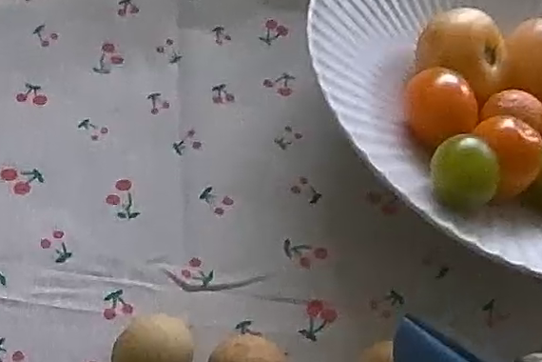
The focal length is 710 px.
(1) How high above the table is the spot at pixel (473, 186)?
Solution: around 4.9cm
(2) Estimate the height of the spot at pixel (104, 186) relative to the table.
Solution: around 0.0cm
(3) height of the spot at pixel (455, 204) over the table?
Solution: around 4.1cm
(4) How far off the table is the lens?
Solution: around 23.6cm
